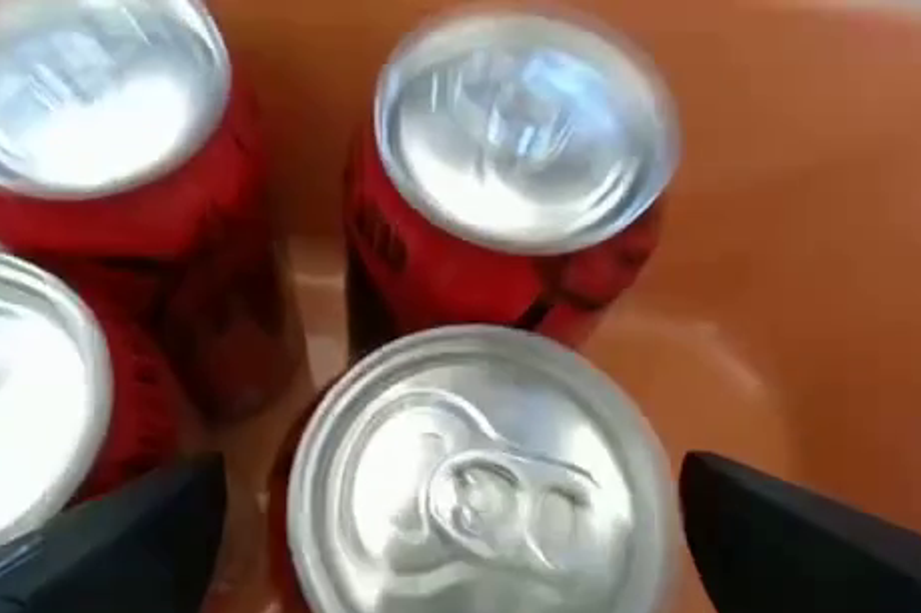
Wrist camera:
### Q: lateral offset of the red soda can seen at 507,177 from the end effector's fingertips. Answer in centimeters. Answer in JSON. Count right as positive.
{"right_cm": 1.4}

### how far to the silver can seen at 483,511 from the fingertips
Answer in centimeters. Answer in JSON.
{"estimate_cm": 1.7}

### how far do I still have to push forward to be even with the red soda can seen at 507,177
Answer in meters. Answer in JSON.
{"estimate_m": 0.026}

